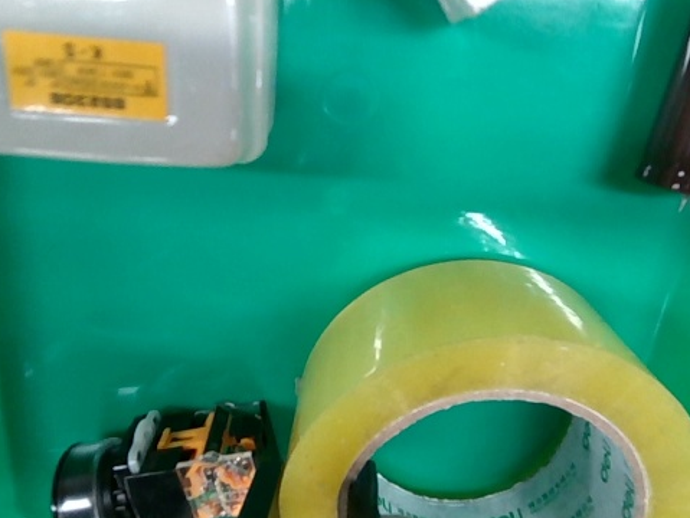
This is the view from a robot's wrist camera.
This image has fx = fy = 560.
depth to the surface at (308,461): 0.130 m
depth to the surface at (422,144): 0.155 m
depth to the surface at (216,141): 0.111 m
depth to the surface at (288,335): 0.178 m
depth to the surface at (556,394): 0.124 m
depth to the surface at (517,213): 0.161 m
